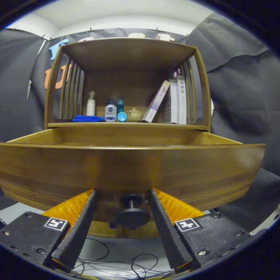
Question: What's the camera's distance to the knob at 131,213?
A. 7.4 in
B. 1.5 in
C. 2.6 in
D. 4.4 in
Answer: D.

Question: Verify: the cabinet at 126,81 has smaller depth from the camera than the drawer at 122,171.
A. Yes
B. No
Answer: B.

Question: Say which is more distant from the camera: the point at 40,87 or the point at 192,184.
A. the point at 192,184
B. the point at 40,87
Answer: B.

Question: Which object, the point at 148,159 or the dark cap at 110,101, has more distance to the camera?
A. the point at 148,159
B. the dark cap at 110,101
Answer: B.

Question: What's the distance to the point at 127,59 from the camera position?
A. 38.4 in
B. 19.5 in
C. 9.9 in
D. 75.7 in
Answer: B.

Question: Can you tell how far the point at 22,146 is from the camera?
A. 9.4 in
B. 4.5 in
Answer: B.

